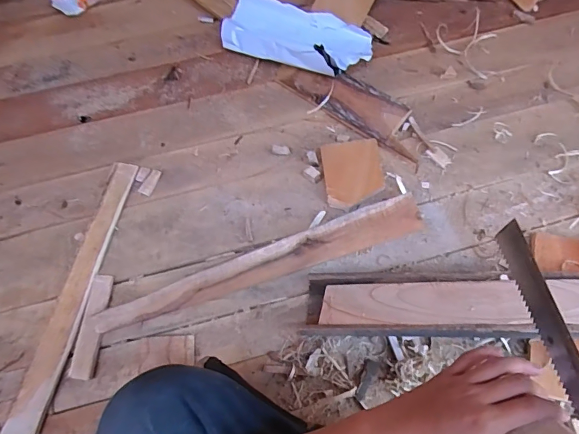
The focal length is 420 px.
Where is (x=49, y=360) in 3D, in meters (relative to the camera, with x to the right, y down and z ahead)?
(-0.334, 0.203, 0.605)

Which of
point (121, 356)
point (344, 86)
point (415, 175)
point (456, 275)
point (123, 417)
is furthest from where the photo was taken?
point (344, 86)

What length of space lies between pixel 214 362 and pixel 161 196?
0.311 m

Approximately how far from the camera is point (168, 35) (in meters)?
0.860

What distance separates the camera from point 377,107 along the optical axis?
736 millimetres

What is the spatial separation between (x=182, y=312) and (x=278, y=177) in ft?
0.866

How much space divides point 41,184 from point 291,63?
46.0 cm

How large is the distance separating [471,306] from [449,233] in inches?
5.82

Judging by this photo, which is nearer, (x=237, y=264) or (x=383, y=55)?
(x=237, y=264)

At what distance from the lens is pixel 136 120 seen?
783 millimetres

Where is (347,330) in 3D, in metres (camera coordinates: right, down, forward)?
(0.077, 0.149, 0.535)

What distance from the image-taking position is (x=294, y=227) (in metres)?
0.675

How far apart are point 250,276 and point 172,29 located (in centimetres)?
51.9

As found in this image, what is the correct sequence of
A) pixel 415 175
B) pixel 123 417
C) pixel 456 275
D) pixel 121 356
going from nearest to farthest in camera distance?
1. pixel 123 417
2. pixel 456 275
3. pixel 121 356
4. pixel 415 175

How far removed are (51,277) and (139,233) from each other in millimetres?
143

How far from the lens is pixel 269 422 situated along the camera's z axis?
37.6 centimetres

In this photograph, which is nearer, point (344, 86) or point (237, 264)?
point (237, 264)

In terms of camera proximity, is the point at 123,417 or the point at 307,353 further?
the point at 307,353

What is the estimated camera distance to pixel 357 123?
0.735 metres

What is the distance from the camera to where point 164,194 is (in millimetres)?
723

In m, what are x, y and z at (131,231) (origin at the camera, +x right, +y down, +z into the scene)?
(-0.246, 0.026, 0.697)

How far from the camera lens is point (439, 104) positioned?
75.2 cm

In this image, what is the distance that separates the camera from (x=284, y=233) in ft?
2.209
